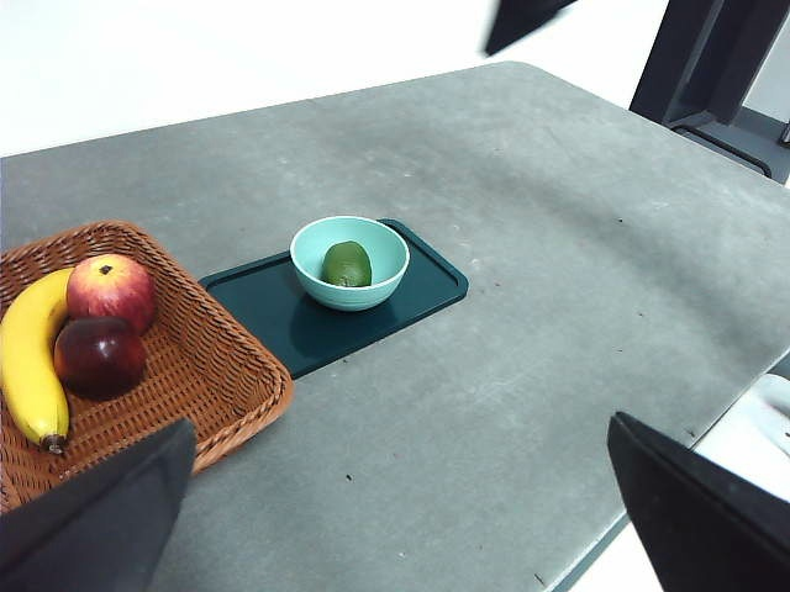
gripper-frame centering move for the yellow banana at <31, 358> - left by 285 millimetres, down by 123 millimetres
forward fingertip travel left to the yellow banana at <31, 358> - 280 millimetres
